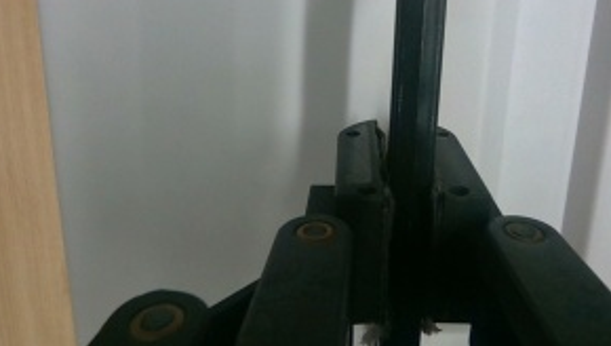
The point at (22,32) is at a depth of 26 centimeters.
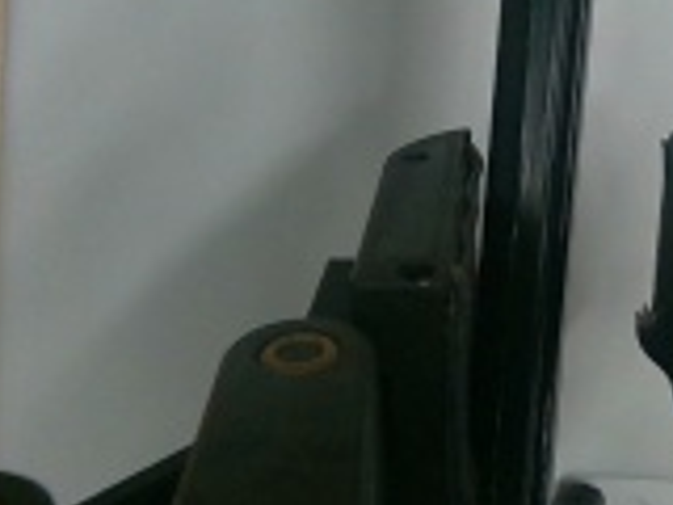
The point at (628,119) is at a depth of 13 centimeters.
